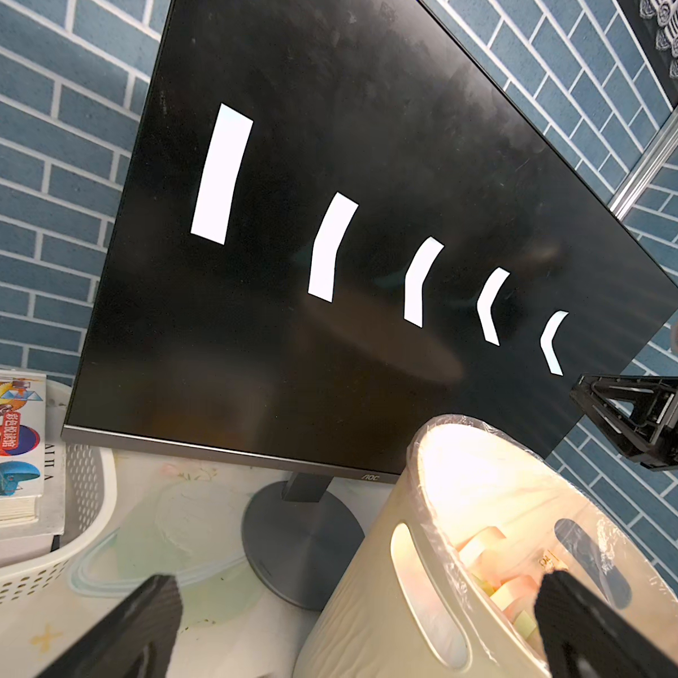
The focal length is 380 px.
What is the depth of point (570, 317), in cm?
43.6
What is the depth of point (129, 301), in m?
0.267
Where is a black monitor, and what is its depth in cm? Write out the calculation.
Pixel: (368, 266)
Edges: (161, 452), (492, 80)
Apparent size = √((492 − 161)² + (452 − 80)²) = 498 px
Physical size ≈ 38.6 cm
Distance = focal length × physical size / apparent size = 380 × 38.6 / 498 = 29.5 cm
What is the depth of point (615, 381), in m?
0.351
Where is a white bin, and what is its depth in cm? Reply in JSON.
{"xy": [473, 483], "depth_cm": 41.6}
